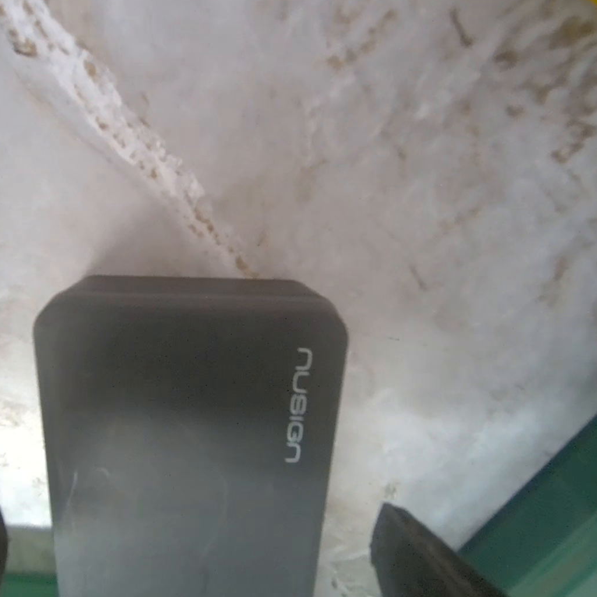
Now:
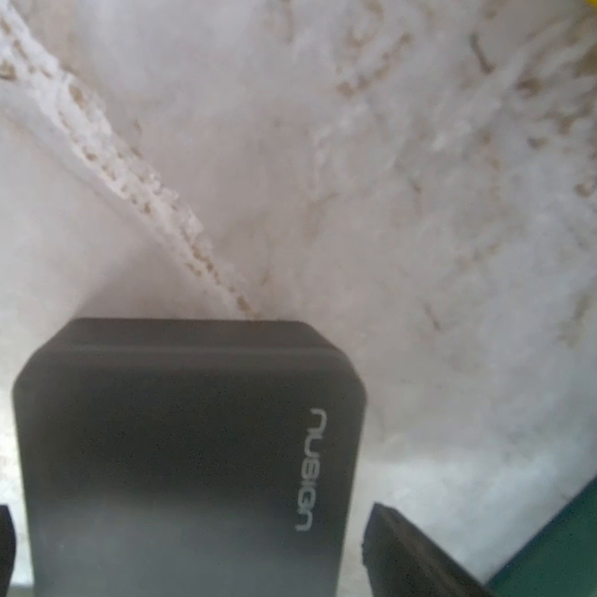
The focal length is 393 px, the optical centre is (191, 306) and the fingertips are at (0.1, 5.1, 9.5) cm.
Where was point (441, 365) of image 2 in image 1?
[427, 323]
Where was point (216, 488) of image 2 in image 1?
[213, 422]
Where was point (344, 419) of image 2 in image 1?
[328, 357]
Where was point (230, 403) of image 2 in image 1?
[226, 342]
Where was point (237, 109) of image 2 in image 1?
[235, 82]
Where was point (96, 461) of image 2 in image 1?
[107, 394]
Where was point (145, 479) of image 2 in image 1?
[151, 412]
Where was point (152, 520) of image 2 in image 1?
[157, 451]
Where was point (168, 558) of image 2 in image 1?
[170, 488]
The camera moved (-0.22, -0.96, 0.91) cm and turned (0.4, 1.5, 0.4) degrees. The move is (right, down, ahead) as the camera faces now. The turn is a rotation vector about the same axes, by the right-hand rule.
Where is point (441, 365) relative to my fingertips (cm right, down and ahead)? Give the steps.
Match in image 1: (427, 323)
Lens distortion: small
With the camera's turn undone = (427, 323) rotated by (-0.4, -1.5, -0.4) degrees = (413, 324)
Shift in y = 324 − 365 = -41 px
Pixels from centre = 324 − 306 = 18 px
Depth = (focal length × move down − pixels from centre × move ahead) / shift = (393 × (-0.96) − 18 × 0.91) / (-41) = (-377.28 − 16.38) / (-41) = -393.66 / (-41) = 9.6 cm
Right of the camera = (x − centre x) × depth / focal length = (441 − 191) × 9.6 / 393 = 6.1 cm
Down from the camera = (y − centre y) × depth / focal length = (365 − 306) × 9.6 / 393 = 1.4 cm
Offset = (right, down, depth) − fingertips = (6.1, 1.4, 9.6) − (0.1, 5.1, 9.5) = (6.0, -3.7, 0.1) cm
Is that point where the fingertips would close? no
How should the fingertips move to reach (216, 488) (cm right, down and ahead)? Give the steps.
Match in image 1: (213, 422)
Lens distortion: small
With the camera's turn undone = (213, 422) rotated by (-0.4, -1.5, -0.4) degrees = (204, 425)
Shift in y = 425 − 488 = -63 px
Pixels from centre = 425 − 306 = 119 px
Depth = (focal length × move down − pixels from centre × move ahead) / shift = (393 × (-0.96) − 119 × 0.91) / (-63) = (-377.28 − 108.29) / (-63) = -485.57 / (-63) = 7.7 cm
Right of the camera ≈ 0.5 cm
Down from the camera ≈ 3.3 cm
Offset = (right, down, depth) − fingertips = (0.5, 3.3, 7.7) − (0.1, 5.1, 9.5) = (0.4, -1.8, -1.8) cm
Is that point where the fingertips would close? no
